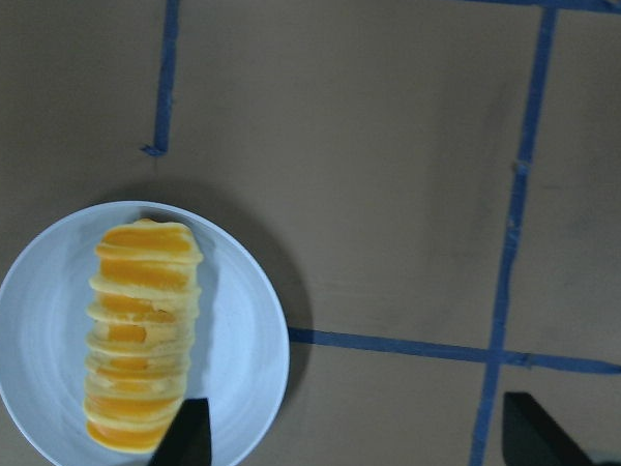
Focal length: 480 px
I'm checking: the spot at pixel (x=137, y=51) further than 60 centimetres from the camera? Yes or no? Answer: no
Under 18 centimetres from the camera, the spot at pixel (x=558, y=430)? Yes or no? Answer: yes
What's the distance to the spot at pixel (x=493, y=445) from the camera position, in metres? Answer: 0.337 metres
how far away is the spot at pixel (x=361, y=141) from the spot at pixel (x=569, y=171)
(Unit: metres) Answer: 0.139 metres
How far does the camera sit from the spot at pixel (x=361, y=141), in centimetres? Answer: 32.3 centimetres
